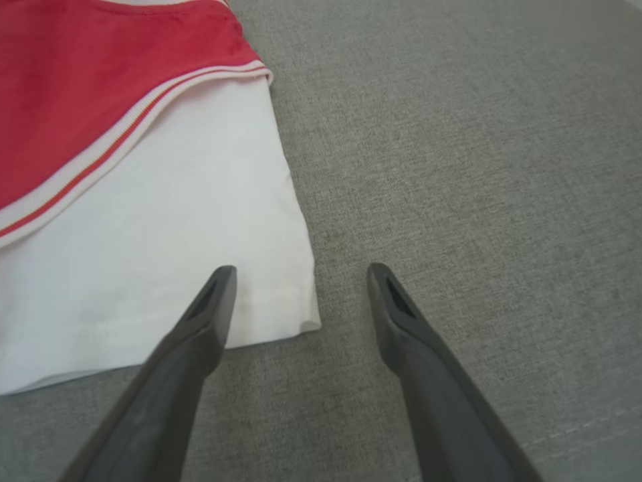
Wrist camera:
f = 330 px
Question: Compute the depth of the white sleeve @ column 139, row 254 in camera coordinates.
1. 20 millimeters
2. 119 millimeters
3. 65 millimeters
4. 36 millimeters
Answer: 2. 119 millimeters

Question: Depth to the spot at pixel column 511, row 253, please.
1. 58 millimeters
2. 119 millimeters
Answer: 2. 119 millimeters

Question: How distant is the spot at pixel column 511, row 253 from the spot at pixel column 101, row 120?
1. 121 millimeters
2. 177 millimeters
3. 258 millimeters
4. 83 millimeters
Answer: 2. 177 millimeters

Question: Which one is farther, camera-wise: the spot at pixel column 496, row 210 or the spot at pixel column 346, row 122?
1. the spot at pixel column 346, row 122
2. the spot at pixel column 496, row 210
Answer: 1. the spot at pixel column 346, row 122

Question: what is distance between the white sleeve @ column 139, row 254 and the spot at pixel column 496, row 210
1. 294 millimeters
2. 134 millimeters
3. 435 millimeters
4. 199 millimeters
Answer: 2. 134 millimeters

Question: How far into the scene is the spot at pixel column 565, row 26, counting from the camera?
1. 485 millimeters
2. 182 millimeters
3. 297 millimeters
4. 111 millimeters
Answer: 2. 182 millimeters

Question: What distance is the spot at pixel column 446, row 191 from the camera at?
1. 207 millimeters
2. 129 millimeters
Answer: 2. 129 millimeters

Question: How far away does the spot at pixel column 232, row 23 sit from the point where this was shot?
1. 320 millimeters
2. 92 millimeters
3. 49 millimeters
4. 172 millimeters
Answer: 4. 172 millimeters

